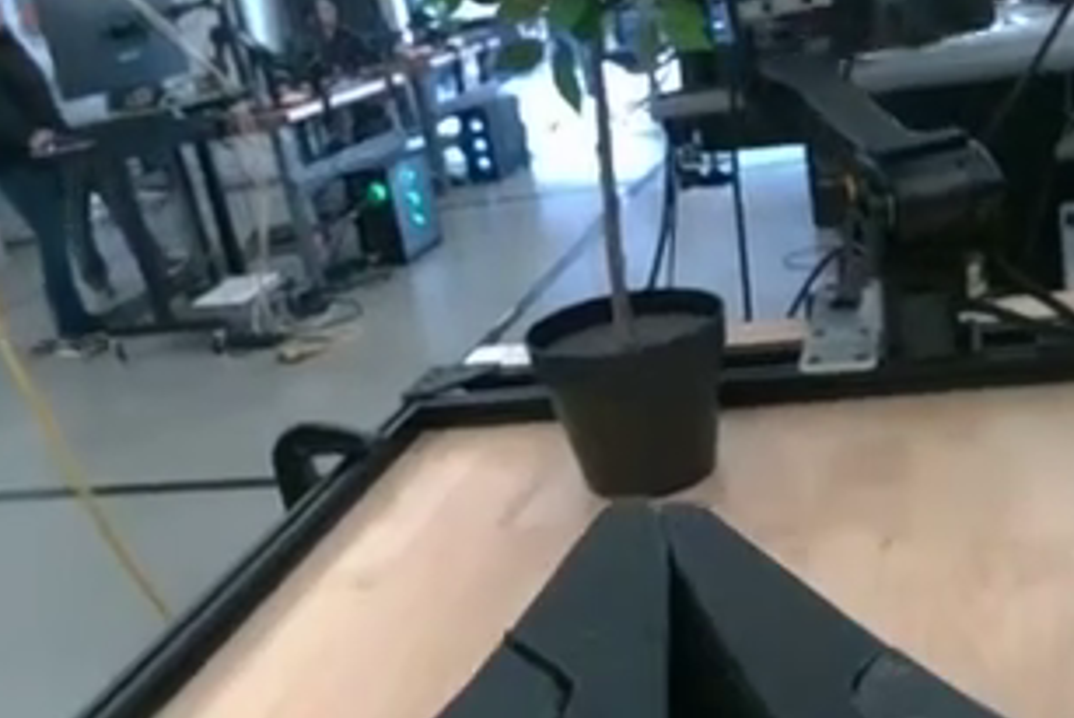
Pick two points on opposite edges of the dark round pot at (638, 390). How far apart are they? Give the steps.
Actual span ≈ 9.4 cm
Edge pixels: (550, 394), (715, 394)
Span in the image = 715 - 550 = 165 px
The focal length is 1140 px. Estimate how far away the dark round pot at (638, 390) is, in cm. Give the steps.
Depth = focal length × actual span / span in the image = 1140 × 9.4 / 165 = 64.9 cm
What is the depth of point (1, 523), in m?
3.203
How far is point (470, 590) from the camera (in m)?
0.601
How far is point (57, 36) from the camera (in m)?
4.181
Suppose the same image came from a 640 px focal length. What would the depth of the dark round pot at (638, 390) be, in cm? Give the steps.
Depth = focal length × actual span / span in the image = 640 × 9.4 / 165 = 36.5 cm
